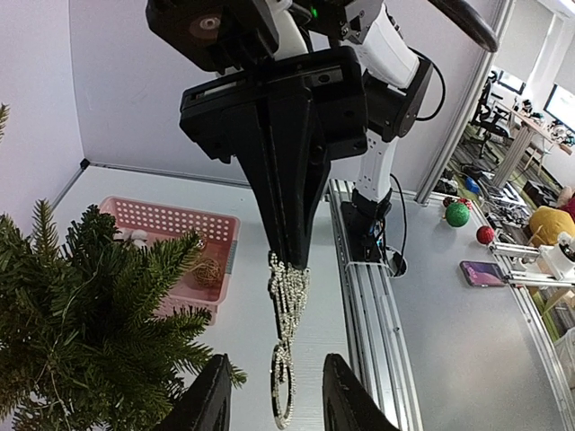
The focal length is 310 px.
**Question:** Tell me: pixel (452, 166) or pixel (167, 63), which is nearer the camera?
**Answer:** Pixel (167, 63)

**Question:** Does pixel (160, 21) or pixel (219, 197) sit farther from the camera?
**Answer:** Pixel (219, 197)

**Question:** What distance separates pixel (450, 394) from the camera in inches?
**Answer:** 17.6 inches

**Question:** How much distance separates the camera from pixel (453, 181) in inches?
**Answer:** 104.1 inches

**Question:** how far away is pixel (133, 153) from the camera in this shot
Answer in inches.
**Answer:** 31.5 inches

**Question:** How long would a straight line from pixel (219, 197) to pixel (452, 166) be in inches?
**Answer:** 129.2 inches

